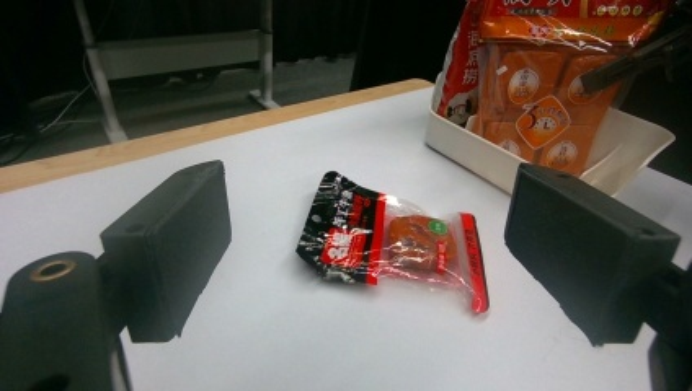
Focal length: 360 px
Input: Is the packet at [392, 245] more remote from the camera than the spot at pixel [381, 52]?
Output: no
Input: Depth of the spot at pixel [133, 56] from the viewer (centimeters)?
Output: around 146.0 centimeters
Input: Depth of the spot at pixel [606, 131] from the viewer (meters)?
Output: around 0.418 meters
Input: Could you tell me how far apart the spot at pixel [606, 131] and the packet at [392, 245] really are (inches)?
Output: around 12.6 inches
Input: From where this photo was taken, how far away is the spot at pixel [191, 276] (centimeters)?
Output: around 7.8 centimeters
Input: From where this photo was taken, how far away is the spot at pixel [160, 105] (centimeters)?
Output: around 183.0 centimeters
